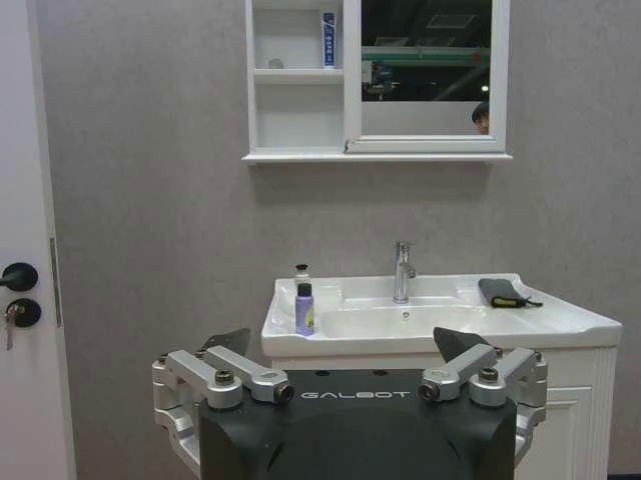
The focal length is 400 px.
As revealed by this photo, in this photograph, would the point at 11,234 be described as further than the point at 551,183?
No

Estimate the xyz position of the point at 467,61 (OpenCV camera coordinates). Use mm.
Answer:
(428, -544, 1149)

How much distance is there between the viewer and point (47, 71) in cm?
114.1

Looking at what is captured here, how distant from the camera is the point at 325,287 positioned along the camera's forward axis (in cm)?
125.3

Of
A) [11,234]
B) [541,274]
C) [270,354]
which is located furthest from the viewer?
[541,274]

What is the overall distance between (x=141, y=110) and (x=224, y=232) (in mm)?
450

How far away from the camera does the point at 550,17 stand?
48.18 inches

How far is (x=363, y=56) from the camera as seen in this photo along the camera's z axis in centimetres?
112.6

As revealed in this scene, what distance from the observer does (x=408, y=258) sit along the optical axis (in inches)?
47.47

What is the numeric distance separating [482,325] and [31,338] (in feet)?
3.543

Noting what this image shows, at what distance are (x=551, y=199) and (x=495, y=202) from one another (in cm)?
19.3

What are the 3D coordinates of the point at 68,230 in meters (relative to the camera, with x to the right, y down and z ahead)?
(-0.800, -0.047, 1.227)

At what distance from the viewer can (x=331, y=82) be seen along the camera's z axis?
120.1 centimetres

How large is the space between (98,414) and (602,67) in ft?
6.593

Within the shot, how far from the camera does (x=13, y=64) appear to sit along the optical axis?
2.140 feet

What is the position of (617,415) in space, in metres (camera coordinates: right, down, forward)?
(1.037, 0.599, 1.367)

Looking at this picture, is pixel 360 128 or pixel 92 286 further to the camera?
pixel 92 286

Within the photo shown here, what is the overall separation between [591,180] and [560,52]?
1.399 ft

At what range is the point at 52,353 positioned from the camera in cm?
72.5

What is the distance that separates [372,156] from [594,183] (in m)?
0.783

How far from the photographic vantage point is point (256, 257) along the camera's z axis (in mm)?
1266

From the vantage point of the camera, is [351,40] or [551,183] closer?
[351,40]

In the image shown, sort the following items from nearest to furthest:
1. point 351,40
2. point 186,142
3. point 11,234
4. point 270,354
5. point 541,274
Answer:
point 11,234 → point 270,354 → point 351,40 → point 186,142 → point 541,274
